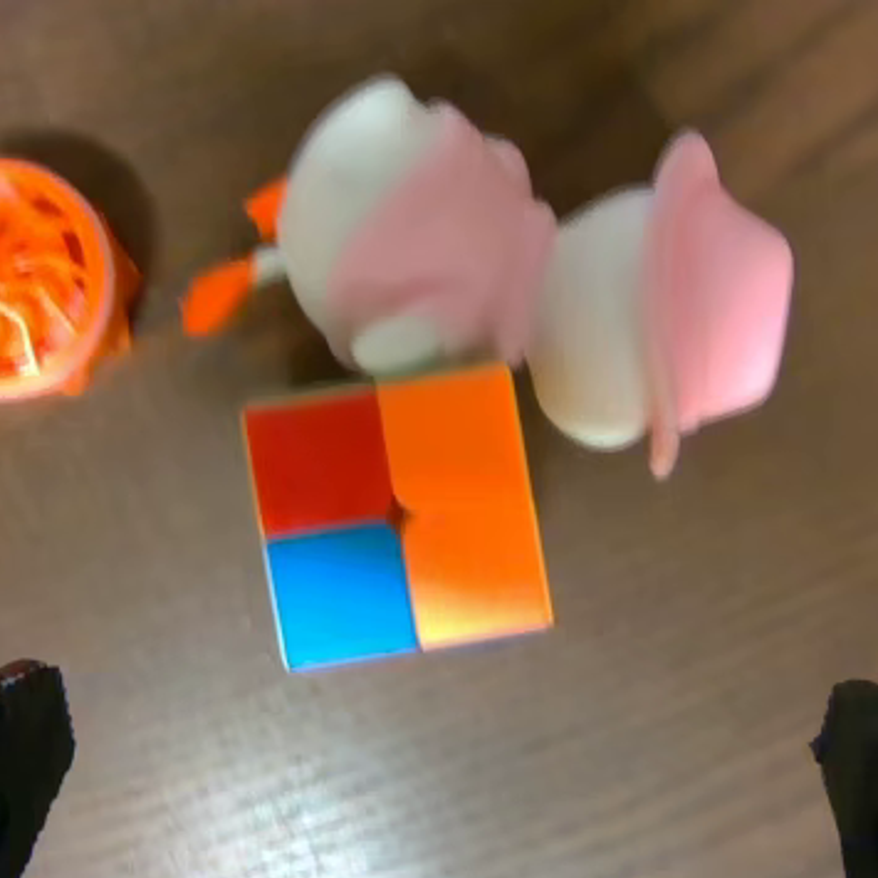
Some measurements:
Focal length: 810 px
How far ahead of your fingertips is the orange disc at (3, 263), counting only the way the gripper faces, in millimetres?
98 millimetres from the fingertips.
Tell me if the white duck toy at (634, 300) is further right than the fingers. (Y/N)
Y.
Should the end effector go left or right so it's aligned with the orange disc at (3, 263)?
Hmm, left.
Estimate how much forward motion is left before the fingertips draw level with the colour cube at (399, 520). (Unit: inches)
About 2.1 inches, forward only.
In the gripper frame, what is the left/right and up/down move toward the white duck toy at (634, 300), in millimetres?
You'd move 36 millimetres right and 33 millimetres up.
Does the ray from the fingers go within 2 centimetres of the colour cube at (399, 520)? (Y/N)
Y.
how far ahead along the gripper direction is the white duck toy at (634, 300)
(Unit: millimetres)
Still 74 millimetres.
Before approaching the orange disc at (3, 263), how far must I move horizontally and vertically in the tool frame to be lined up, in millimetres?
Move 93 millimetres left and 35 millimetres up.
